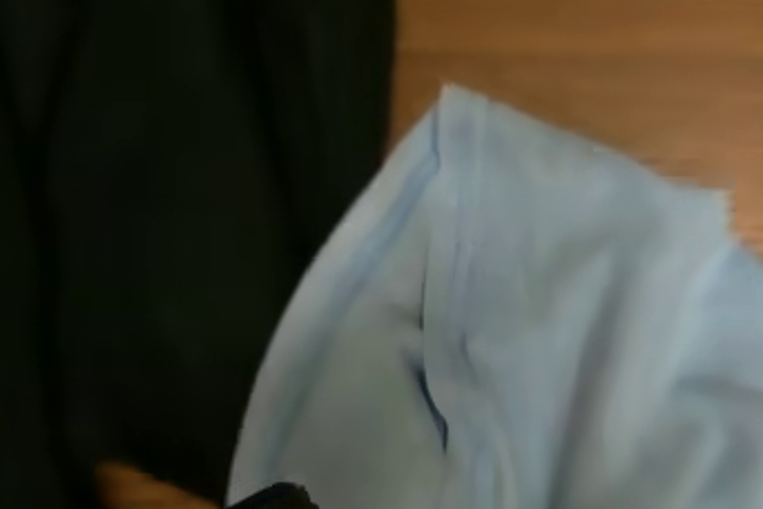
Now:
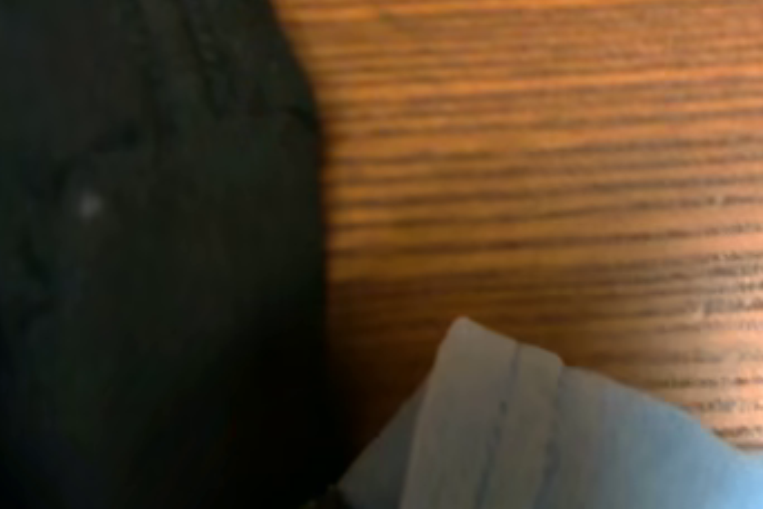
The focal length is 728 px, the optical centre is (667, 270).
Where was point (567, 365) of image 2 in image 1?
[511, 91]
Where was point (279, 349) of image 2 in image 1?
[389, 69]
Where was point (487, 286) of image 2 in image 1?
[477, 56]
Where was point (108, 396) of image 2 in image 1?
[324, 75]
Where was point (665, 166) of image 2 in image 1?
[561, 10]
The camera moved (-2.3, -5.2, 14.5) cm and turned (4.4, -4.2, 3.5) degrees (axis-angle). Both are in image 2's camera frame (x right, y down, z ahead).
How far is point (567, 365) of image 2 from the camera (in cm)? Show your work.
Match in image 1: (511, 91)
Lens distortion: small
Corrected for the turn = (511, 91) rotated by (-4.4, 4.2, -3.5) degrees = (559, 159)
Disparity in y = 159 - 365 = -206 px
Pixels from centre = 159 - 270 = -111 px
Depth = (focal length × move down - pixels from centre × move ahead) / disparity = (728 × (-5.2) - (-111) × 14.5) / (-206) = (-3785.6 - (-1609.5)) / (-206) = -2176.1 / (-206) = 10.6 cm
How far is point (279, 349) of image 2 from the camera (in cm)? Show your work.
Match in image 1: (389, 69)
Lens distortion: small
Corrected for the turn = (389, 69) rotated by (-4.4, 4.2, -3.5) degrees = (443, 147)
Disparity in y = 147 - 349 = -202 px
Pixels from centre = 147 - 270 = -123 px
Depth = (focal length × move down - pixels from centre × move ahead) / disparity = (728 × (-5.2) - (-123) × 14.5) / (-202) = (-3785.6 - (-1783.5)) / (-202) = -2002.1 / (-202) = 9.9 cm
